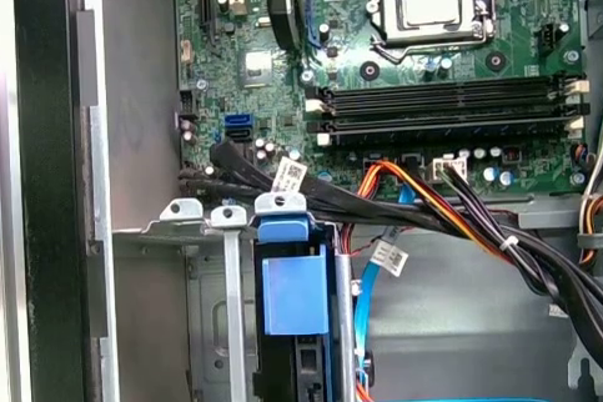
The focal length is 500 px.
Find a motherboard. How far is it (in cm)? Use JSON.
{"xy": [335, 64], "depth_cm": 30.4}
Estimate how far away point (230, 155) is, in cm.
25.9
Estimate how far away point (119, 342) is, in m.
0.216
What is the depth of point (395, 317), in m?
0.319
